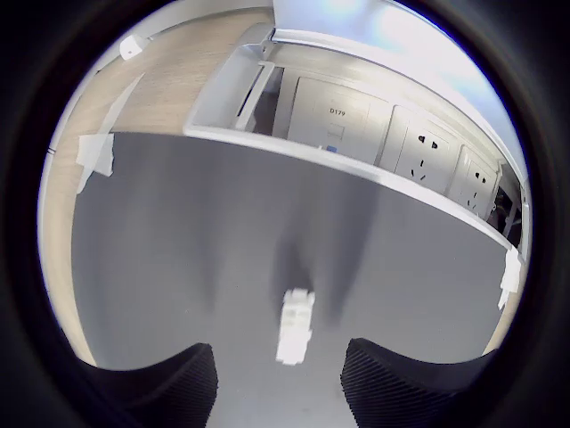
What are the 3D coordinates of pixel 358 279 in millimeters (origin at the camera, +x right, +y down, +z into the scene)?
(30, 25, 101)

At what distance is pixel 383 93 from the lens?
0.586 feet

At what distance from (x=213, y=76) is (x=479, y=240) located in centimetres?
18.7

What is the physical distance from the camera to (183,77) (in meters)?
0.121

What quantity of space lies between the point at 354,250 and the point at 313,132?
15.0 cm

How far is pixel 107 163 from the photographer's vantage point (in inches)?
4.69

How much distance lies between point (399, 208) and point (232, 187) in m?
0.075

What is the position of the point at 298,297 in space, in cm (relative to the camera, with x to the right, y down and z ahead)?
(0.4, 2.7, 8.5)

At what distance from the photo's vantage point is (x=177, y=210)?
11.0 centimetres

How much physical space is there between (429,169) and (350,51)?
0.145 meters

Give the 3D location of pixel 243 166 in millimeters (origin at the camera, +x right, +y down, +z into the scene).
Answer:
(-19, -24, 110)

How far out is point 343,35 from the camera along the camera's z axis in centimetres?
11.3

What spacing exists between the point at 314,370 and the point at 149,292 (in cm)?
9.3

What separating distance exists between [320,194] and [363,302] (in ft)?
0.166

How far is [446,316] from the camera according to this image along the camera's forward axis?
0.095m

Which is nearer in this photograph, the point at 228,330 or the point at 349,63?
the point at 228,330

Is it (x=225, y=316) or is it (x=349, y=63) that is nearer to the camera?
(x=225, y=316)

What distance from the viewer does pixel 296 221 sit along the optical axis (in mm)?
106

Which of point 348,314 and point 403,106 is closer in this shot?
point 348,314

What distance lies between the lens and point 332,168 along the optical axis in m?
0.106

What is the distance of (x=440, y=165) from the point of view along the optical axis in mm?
199
